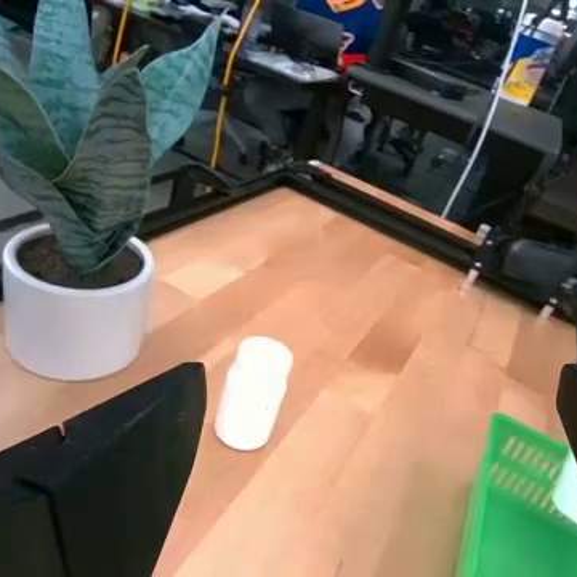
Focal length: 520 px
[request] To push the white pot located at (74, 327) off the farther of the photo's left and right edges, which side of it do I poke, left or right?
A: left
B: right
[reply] A
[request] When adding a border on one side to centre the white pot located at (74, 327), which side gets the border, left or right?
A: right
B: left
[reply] B
